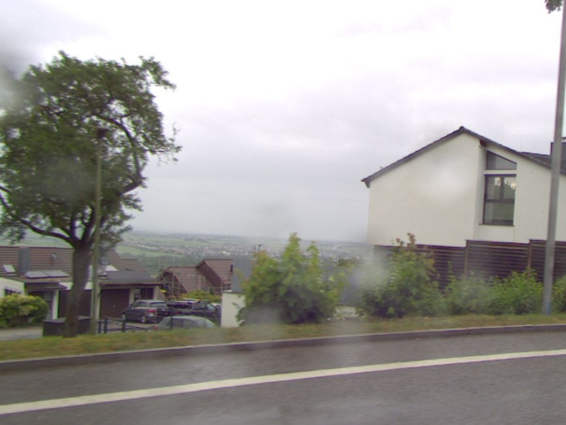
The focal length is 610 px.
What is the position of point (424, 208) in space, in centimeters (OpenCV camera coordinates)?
(652, -20, 2725)

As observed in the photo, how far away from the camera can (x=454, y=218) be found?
1034 inches

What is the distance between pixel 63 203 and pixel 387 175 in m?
16.3

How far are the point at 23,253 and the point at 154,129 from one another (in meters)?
35.1

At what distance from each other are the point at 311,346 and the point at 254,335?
115cm

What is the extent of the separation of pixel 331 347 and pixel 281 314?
1.66 metres

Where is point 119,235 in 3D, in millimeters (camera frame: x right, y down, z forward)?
(-4681, 663, 18345)

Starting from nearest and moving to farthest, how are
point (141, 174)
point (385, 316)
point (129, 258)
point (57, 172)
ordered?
point (385, 316)
point (57, 172)
point (141, 174)
point (129, 258)

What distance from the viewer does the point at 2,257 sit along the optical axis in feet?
155

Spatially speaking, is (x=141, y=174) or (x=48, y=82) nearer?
(x=48, y=82)

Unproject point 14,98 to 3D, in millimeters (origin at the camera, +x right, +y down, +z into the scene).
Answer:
(-5928, -2418, 14604)

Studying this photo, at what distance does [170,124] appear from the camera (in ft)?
63.4

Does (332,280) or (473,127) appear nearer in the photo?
(332,280)

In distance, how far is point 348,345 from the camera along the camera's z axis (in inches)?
287

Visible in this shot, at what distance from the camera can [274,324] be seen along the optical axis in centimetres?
796

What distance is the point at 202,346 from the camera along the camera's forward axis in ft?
23.4

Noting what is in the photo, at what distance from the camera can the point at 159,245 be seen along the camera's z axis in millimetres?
64166

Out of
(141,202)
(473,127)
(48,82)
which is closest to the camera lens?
(48,82)

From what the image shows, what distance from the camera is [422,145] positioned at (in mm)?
27447

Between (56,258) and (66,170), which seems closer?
(66,170)

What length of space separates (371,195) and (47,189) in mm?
17095

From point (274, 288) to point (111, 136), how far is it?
664 cm

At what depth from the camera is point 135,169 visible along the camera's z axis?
16.2 meters
